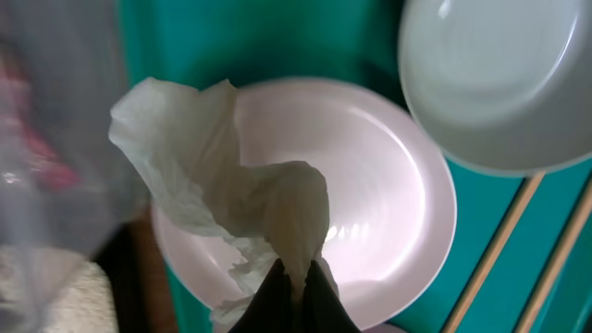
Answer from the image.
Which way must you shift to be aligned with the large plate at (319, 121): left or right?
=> Right
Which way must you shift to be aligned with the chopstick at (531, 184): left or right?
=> Right
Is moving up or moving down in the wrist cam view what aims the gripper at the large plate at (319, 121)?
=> Up
